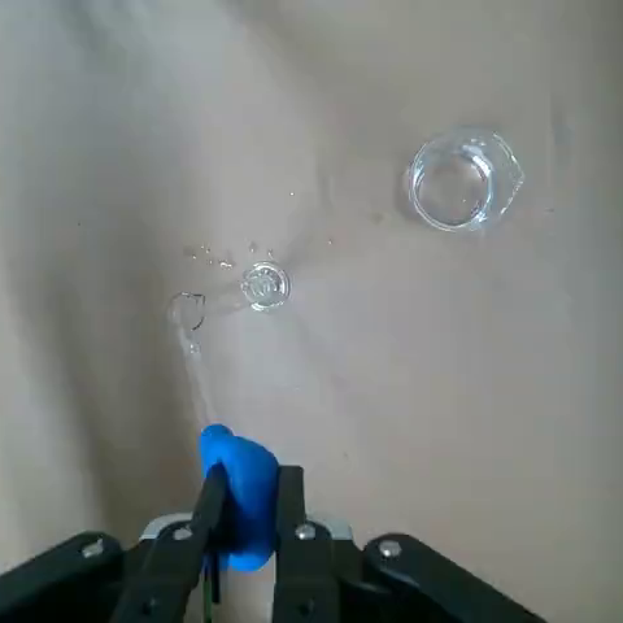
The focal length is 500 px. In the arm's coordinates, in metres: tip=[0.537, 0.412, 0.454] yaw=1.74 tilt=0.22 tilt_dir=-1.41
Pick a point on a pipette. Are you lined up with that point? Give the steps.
Pipette: at (235, 474)
Where the gripper would land: (258, 489)
Gap right in the image ≈ -0.003 m
Gap up in the image ≈ 0.012 m
Image right, in the arm's axes = (cos(yaw), sin(yaw)) = (cos(1.74), sin(1.74)) = (-0.168, 0.986)
Image up, in the arm's axes = (-sin(yaw), cos(yaw)) = (-0.986, -0.168)
Move = gap right × image right + gap up × image up = -0.003 × (-0.168, 0.986) + 0.012 × (-0.986, -0.168) = (-0.011, -0.005) m
Goal = tip + move = (0.537, 0.412) + (-0.011, -0.005) = (0.526, 0.407) m
Length of the move = √((-0.011)² + (-0.005)²) = 0.012 m
Lined up (within 0.02 m)? 0.012 < 0.02, so yes
